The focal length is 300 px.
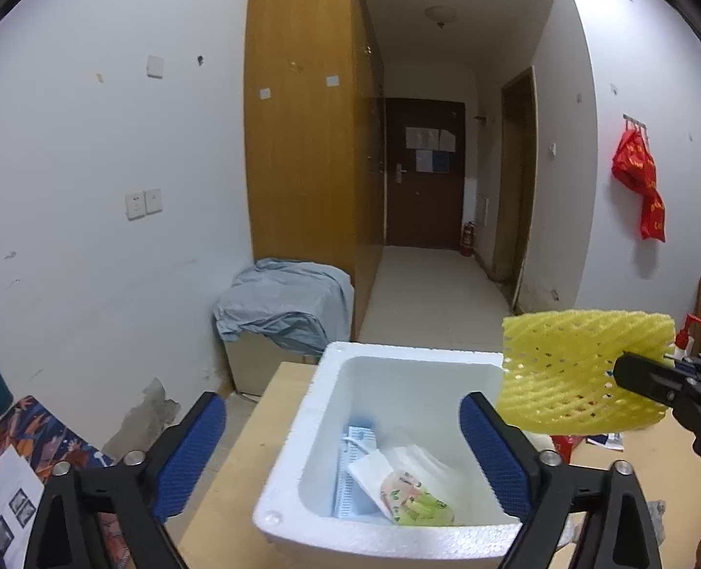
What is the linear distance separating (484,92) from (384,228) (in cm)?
223.2

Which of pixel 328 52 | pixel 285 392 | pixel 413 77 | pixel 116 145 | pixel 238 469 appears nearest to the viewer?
pixel 238 469

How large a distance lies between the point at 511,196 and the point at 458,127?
1.434 metres

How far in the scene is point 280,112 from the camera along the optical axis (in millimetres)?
1340

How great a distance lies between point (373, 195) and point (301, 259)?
1.066m

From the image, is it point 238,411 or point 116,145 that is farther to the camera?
point 238,411

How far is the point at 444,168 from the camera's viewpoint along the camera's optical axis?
140.77 inches

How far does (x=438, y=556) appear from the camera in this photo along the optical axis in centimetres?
9.0

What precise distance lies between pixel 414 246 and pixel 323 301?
296.7 centimetres

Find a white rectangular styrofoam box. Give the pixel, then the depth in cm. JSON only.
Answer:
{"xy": [379, 550], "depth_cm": 9.7}

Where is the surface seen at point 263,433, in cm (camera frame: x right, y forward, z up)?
(-11.5, 35.0, -19.5)

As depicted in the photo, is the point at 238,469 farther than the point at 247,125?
No

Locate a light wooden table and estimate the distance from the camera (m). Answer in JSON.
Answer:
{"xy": [242, 438], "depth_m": 0.338}

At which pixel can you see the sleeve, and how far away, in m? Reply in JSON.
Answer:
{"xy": [583, 380], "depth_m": 0.114}

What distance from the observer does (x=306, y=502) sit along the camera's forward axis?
0.140 m

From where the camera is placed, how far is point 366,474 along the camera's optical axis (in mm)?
220

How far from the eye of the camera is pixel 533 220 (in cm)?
191.9

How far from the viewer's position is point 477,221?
3.543 meters

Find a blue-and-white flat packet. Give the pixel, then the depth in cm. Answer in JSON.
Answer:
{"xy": [356, 457], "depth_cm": 24.4}

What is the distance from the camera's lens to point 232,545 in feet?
0.641

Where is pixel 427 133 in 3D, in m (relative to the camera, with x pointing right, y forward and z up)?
(1.002, 3.444, 1.975)
